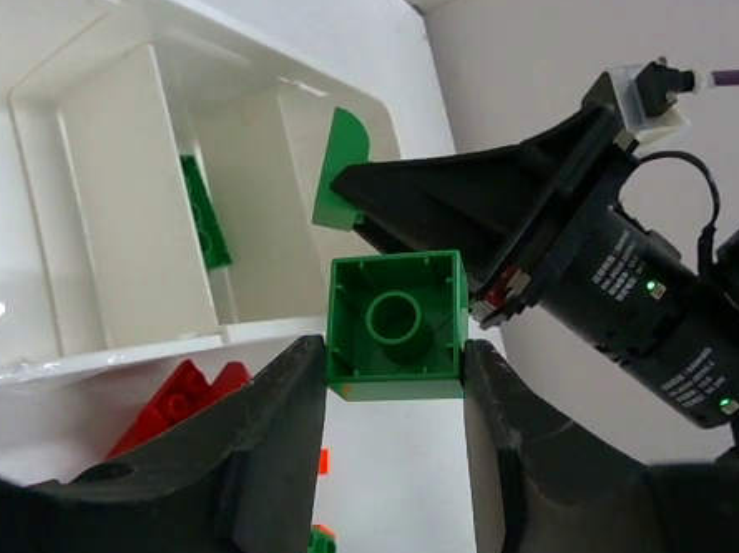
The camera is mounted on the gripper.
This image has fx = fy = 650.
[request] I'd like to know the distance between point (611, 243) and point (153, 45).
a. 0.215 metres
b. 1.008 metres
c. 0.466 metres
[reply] a.
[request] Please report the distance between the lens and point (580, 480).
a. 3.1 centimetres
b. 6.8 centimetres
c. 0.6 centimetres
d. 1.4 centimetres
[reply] b.
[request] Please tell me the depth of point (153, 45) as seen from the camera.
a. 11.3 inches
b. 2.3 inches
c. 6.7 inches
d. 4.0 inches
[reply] a.
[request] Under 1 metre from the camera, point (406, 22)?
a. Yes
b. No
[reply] a.
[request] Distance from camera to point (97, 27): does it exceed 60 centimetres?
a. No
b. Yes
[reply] a.
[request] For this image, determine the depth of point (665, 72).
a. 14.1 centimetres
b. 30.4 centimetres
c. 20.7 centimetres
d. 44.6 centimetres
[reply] b.
